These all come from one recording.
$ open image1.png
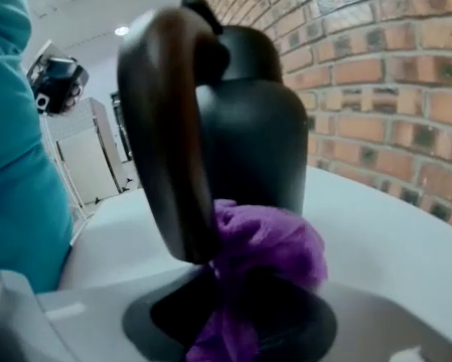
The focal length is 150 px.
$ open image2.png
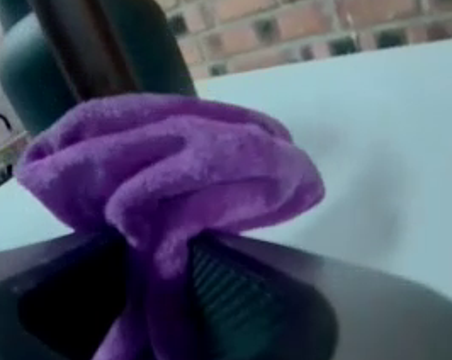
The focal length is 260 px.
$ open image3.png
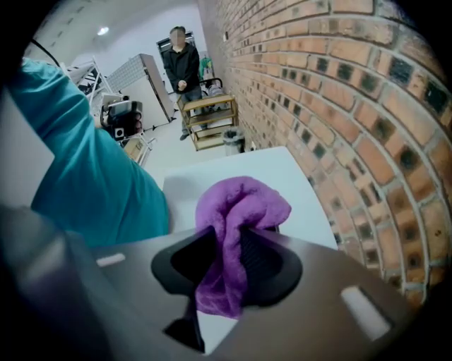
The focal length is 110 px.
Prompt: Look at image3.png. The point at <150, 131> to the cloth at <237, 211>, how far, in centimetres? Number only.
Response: 331

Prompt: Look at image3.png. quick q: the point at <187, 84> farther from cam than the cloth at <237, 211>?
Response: yep

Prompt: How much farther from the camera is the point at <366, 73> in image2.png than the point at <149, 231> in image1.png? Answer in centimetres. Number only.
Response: 5

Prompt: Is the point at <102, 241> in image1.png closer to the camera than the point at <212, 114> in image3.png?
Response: yep

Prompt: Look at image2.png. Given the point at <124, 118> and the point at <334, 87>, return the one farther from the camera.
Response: point at <334, 87>

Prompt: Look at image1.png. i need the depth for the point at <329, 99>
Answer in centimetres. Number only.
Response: 30

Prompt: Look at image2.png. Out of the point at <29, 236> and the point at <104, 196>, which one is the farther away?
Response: point at <29, 236>

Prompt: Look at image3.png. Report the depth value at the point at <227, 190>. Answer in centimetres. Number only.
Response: 11

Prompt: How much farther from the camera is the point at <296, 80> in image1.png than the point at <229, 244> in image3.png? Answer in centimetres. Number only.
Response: 27

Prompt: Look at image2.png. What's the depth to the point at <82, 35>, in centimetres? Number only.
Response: 9

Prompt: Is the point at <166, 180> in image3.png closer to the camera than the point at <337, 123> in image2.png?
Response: nope

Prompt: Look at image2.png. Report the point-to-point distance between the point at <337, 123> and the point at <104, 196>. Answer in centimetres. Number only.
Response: 21

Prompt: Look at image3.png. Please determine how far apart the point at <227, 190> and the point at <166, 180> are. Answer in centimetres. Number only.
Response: 44

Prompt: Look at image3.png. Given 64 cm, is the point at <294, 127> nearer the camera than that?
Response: yep

